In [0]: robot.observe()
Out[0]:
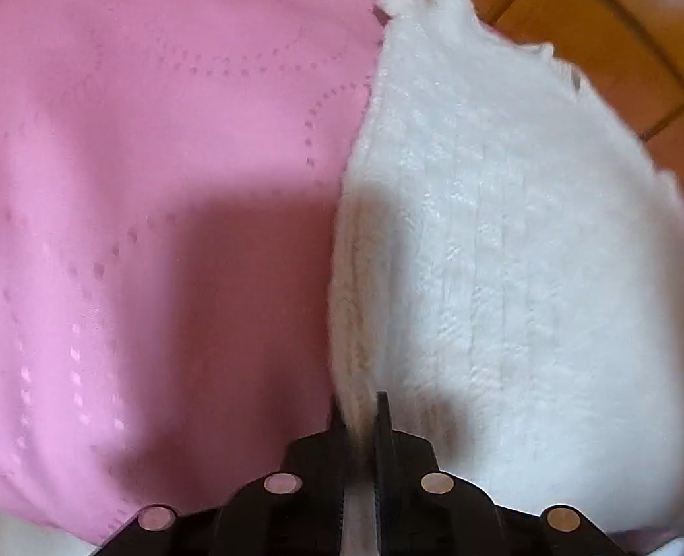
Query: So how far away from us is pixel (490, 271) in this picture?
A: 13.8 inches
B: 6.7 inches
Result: B
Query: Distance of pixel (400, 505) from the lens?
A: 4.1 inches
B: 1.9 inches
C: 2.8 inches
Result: C
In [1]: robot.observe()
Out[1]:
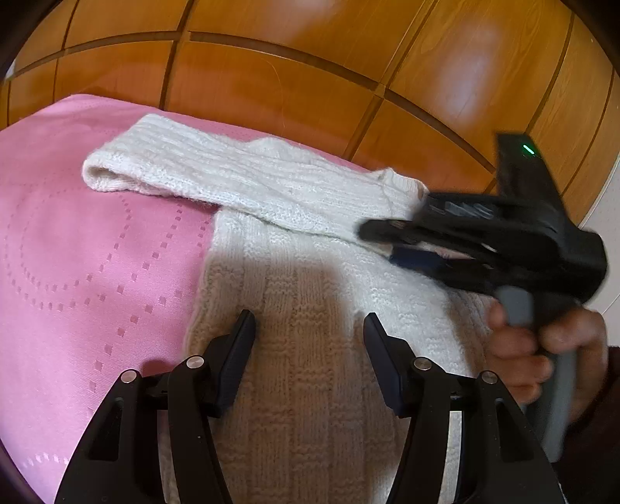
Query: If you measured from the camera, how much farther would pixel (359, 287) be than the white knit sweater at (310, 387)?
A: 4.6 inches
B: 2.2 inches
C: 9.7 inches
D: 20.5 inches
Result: B
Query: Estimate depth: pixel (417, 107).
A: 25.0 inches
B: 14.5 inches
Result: B
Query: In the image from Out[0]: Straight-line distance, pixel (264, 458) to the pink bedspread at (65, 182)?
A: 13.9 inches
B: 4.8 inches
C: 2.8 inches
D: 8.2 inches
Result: B
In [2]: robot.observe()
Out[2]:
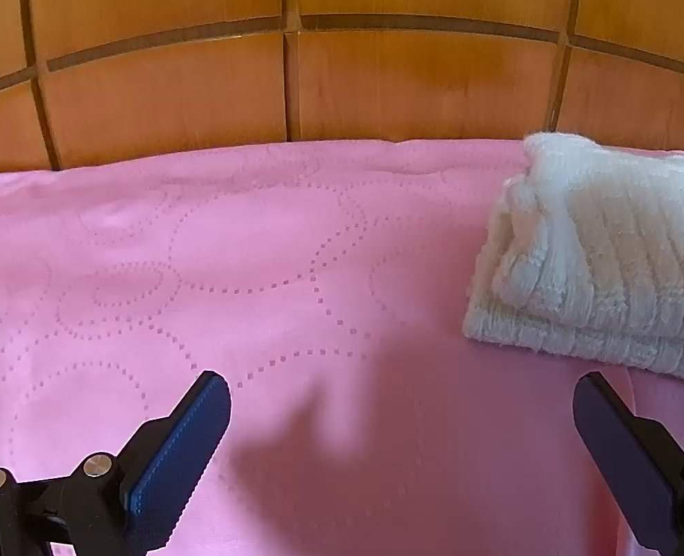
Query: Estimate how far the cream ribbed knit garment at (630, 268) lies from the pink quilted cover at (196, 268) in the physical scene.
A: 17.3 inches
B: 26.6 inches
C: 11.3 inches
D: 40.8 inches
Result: C
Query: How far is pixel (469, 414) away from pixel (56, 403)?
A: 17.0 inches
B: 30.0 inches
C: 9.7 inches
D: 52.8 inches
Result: C
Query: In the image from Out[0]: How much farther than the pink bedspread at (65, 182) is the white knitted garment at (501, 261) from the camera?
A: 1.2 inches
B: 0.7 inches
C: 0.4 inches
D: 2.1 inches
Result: D
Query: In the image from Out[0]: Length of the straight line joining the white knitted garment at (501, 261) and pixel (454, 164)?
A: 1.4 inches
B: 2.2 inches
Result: B
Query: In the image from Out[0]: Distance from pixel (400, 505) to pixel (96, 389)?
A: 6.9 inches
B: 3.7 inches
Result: B
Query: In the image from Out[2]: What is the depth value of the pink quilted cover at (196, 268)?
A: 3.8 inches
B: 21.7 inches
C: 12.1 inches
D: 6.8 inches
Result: C
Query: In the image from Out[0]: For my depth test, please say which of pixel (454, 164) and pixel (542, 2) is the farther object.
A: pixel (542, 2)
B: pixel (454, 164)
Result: A
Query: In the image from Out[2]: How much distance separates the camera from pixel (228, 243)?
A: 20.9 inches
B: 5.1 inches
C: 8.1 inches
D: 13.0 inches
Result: D
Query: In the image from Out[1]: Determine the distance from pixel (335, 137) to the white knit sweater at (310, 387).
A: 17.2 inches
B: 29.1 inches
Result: A
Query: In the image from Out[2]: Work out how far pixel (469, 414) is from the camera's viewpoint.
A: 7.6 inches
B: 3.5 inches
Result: A
